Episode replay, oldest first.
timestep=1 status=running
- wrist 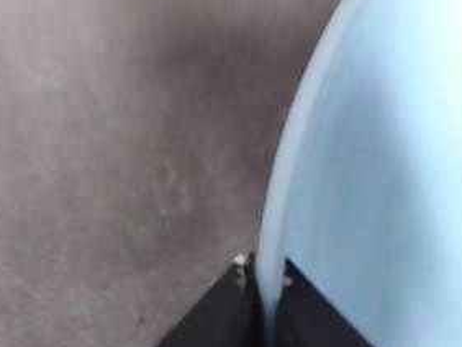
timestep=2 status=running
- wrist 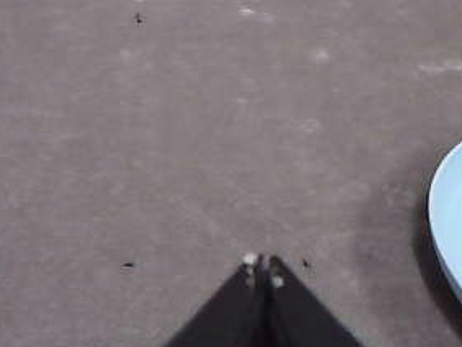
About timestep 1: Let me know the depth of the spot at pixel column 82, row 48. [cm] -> 30.3
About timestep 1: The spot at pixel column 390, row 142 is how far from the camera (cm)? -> 15.7
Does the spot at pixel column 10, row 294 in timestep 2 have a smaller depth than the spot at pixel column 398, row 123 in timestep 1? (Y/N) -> N.
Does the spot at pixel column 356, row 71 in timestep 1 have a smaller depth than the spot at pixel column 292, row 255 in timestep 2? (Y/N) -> Y.
